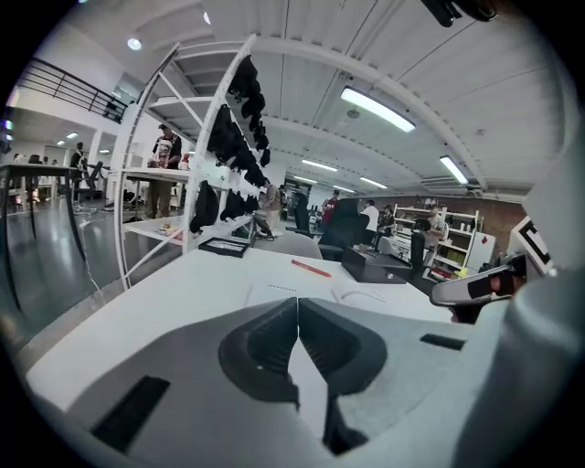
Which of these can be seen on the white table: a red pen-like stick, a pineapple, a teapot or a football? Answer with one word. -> Stick
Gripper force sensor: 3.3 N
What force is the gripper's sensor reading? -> The gripper's force sensor reads 3.3 N.
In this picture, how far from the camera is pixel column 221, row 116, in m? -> approx. 0.50 metres
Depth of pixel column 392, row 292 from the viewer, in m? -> approx. 0.36 metres
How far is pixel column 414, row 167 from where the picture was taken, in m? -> approx. 2.94 metres
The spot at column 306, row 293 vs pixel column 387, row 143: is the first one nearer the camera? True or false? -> true
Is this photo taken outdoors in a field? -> No, it was taken inside a large room.
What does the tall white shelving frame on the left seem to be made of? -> Painted metal
